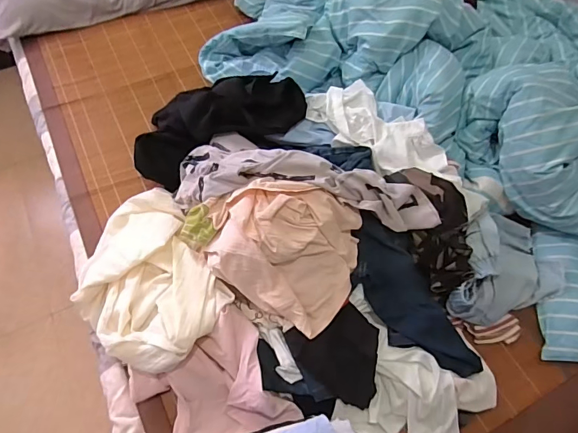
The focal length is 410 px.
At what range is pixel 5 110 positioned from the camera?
61.56 inches

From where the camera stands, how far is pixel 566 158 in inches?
32.35

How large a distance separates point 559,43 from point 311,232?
0.89 metres

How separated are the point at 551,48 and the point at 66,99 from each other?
4.166 feet

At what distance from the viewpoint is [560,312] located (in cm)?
83.3

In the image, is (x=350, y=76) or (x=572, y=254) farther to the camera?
(x=350, y=76)

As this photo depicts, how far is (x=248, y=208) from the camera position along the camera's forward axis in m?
0.70

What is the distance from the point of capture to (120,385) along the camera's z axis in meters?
0.75

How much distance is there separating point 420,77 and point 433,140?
0.17 m

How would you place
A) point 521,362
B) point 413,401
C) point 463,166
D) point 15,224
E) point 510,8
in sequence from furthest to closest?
point 15,224
point 510,8
point 463,166
point 521,362
point 413,401

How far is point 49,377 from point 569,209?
134.9 centimetres

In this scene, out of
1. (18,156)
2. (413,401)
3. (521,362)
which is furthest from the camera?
(18,156)

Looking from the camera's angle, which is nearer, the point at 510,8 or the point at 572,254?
the point at 572,254

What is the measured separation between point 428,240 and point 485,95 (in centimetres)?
35.4

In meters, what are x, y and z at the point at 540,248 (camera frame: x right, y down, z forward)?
(0.556, 0.070, 0.918)

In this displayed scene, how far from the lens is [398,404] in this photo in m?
0.75

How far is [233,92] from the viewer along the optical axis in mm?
945

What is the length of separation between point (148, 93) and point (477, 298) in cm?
95.3

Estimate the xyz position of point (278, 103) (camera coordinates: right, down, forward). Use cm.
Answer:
(-2.4, -25.4, 93.1)

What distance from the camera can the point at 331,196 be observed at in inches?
28.38

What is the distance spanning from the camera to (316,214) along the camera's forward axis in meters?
0.70

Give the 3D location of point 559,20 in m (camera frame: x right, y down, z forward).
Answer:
(0.713, -0.518, 1.094)

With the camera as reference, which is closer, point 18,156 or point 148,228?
point 148,228
